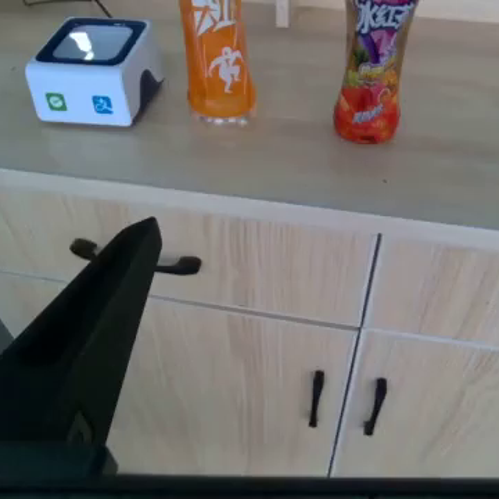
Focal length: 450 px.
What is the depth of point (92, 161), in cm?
41.1
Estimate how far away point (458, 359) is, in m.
0.507
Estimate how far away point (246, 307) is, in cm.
47.6
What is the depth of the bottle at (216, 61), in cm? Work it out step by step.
True span ≈ 5.1 cm
Opposite edges: (188, 64), (246, 58)
Span in pixels = √((246 − 188)² + (64 − 58)²) = 58 px
Depth = focal length × true span / span in pixels = 450 × 5.1 / 58 = 39.6 cm
